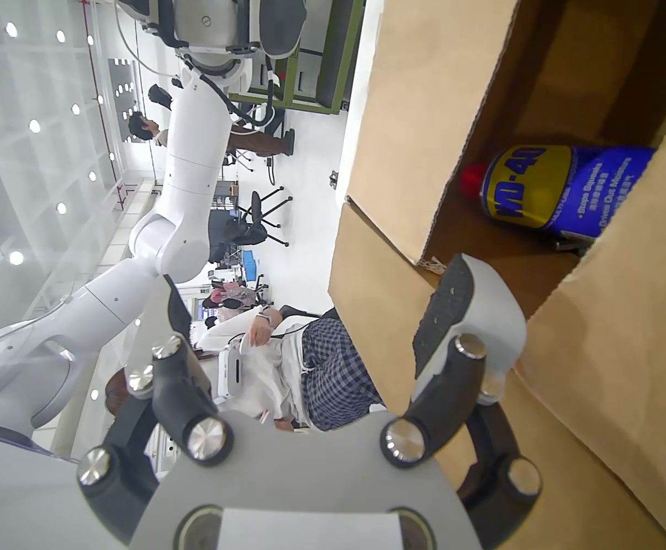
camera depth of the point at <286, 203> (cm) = 308.3
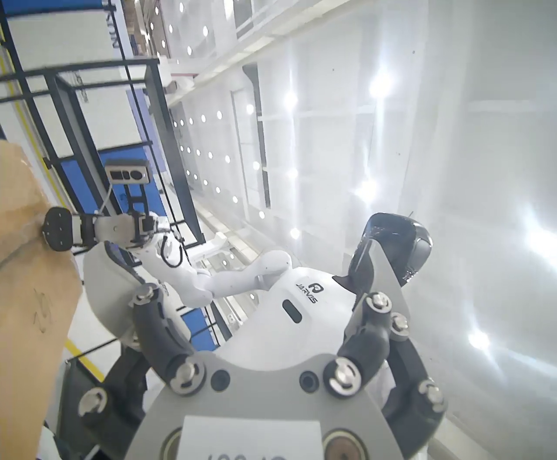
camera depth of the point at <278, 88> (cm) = 487.5
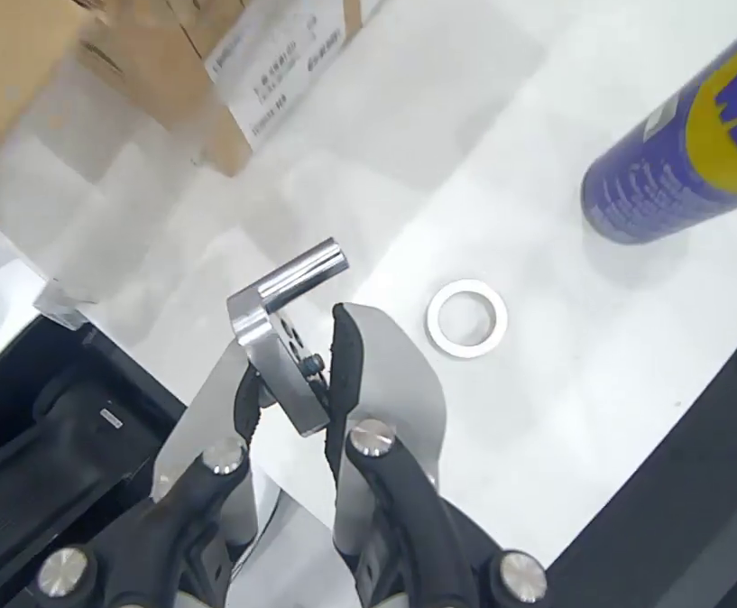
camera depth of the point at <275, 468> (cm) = 29.2
